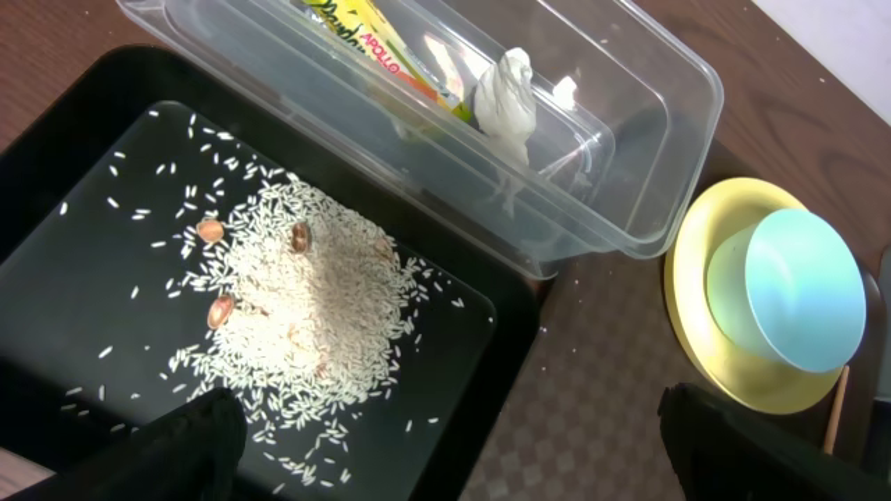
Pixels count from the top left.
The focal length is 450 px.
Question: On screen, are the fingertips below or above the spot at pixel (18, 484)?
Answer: The fingertips appear above the spot at pixel (18, 484) in the camera image.

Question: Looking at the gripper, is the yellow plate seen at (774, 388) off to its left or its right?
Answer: Right, I think.

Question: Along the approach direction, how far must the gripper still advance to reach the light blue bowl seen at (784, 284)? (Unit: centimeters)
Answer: 25.3 cm forward.

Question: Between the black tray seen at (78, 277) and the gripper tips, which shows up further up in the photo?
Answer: In the photo, the black tray seen at (78, 277) appears further up.

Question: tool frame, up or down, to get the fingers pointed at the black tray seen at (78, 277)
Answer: In the gripper frame, pointing straight at the black tray seen at (78, 277) requires the gripper to move down.

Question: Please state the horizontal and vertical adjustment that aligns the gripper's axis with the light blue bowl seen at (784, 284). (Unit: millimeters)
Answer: It's 278 mm right and 113 mm down in the gripper's frame.

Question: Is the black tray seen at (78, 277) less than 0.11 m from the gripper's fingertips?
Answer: no

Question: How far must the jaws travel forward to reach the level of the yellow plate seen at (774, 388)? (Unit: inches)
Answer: Approximately 8.0 in.

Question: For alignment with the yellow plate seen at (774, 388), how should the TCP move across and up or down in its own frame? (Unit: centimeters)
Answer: In the gripper's own frame, pointing the fingers straight at the yellow plate seen at (774, 388) calls for a shift of 25.9 cm right and 18.1 cm down.

